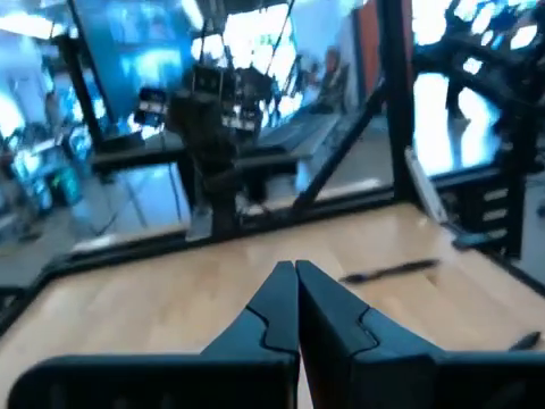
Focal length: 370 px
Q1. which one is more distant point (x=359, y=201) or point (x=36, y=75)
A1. point (x=36, y=75)

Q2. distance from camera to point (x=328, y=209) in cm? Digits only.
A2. 74.6

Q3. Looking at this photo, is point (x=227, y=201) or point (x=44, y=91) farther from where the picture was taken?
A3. point (x=44, y=91)

